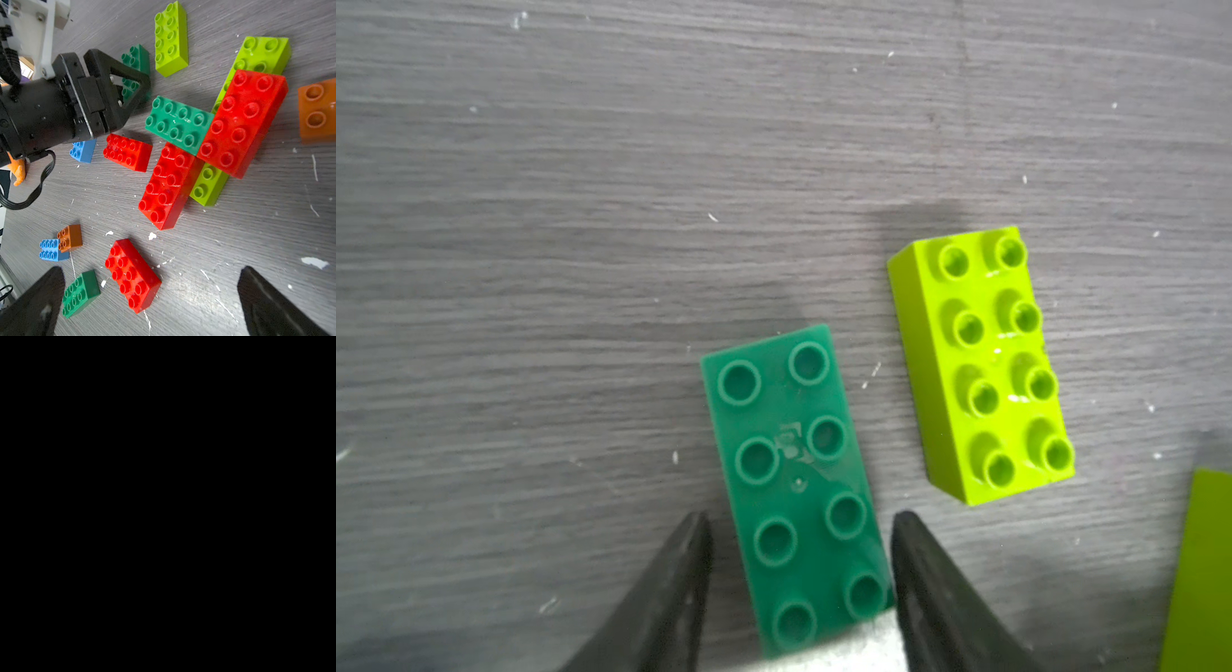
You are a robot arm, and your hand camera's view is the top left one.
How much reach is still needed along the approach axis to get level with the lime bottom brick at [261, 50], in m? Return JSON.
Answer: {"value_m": 0.102}
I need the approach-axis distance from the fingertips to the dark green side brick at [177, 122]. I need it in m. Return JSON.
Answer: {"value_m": 0.101}
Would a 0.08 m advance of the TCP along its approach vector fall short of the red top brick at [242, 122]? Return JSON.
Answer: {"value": false}
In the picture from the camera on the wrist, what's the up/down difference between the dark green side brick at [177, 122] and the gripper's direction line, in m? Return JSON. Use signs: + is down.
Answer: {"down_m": -0.044}
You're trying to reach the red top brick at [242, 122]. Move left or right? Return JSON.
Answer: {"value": "right"}
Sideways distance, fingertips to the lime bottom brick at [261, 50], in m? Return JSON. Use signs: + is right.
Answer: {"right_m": 0.078}
